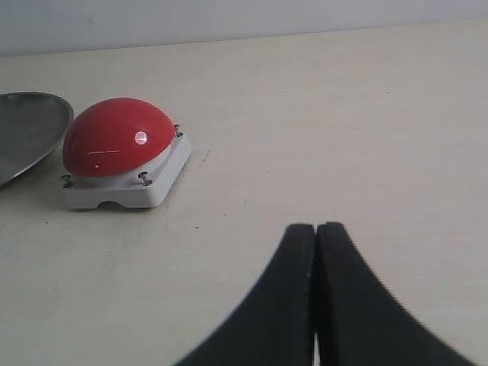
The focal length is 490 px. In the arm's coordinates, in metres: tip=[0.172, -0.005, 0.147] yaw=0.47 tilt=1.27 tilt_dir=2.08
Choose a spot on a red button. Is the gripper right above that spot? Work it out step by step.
Red button: pixel (117, 137)
Going straight down, the gripper lands: below the image
Offset right in the image ≈ -0.166 m
Offset up in the image ≈ 0.227 m
Image right, in the arm's axes = (cos(yaw), sin(yaw)) = (cos(0.47), sin(0.47)) = (0.892, 0.453)
Image up, in the arm's axes = (-sin(yaw), cos(yaw)) = (-0.453, 0.892)
Move = offset right · image right + offset up · image up = -0.166 · (0.892, 0.453) + 0.227 · (-0.453, 0.892) = (-0.251, 0.127) m
Goal = tip + move = (0.172, -0.005) + (-0.251, 0.127) = (-0.079, 0.122) m
Length of the move = √((-0.251)² + 0.127²) = 0.281 m
Lined up (within 0.02 m)? 0.281 ≥ 0.02, so no
